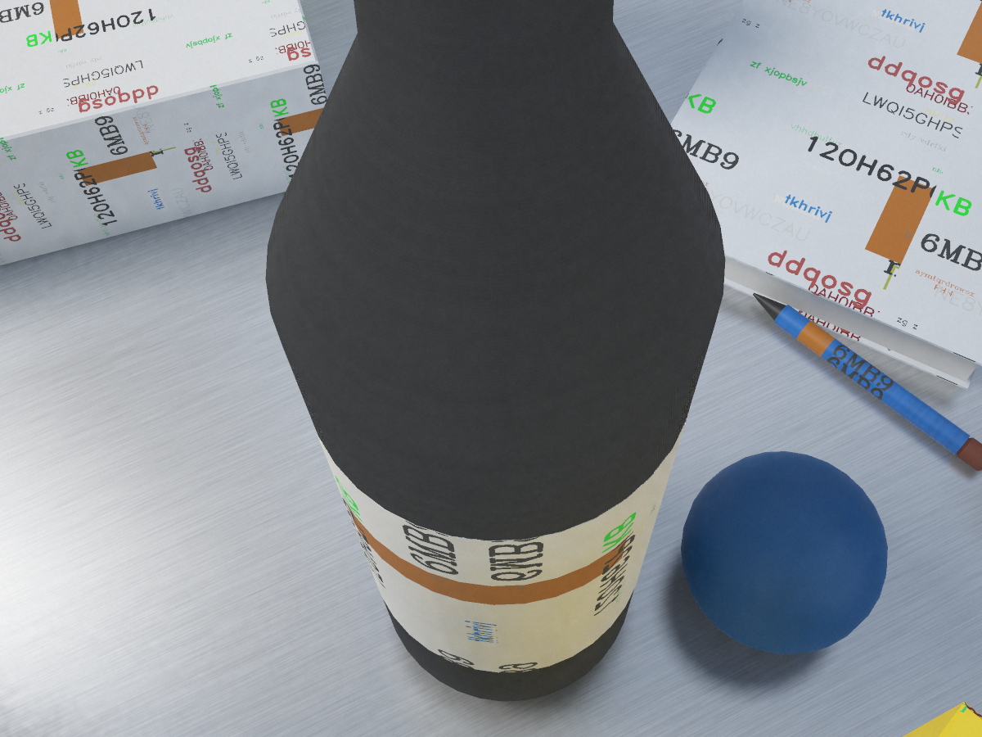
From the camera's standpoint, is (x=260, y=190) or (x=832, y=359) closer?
(x=832, y=359)

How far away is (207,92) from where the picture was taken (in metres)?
0.37

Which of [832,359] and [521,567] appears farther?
[832,359]

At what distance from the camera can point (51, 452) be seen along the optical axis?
1.256 feet

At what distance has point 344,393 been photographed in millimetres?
178

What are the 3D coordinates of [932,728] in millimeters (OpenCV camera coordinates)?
(71, 58, 188)

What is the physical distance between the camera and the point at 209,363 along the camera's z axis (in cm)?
39.6

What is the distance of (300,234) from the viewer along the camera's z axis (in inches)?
6.82

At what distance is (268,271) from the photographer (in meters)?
0.19

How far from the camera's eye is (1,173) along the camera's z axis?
37.5cm

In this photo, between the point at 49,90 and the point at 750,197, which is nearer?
the point at 49,90

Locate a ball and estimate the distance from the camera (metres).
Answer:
(784,553), 0.305 metres

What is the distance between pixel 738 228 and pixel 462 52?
0.915ft

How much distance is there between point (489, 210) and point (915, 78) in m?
0.32

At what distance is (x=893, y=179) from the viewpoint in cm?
40.1

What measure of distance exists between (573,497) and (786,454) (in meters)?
0.15

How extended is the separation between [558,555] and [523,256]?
86mm

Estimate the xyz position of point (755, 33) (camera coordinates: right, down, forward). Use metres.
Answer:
(0.098, -0.123, 0.431)
